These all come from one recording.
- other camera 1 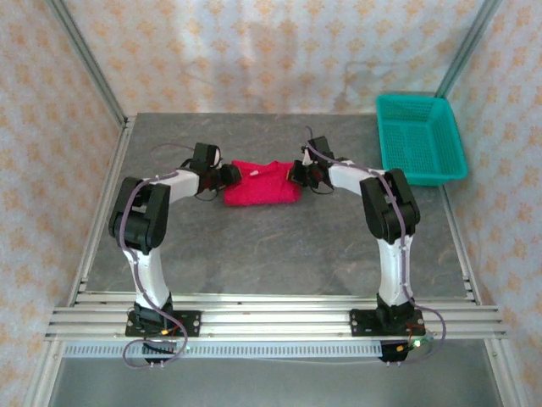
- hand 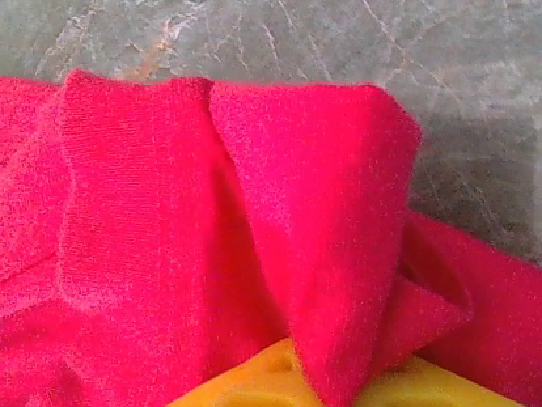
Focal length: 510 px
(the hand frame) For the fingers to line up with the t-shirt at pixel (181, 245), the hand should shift 32 mm to the left.
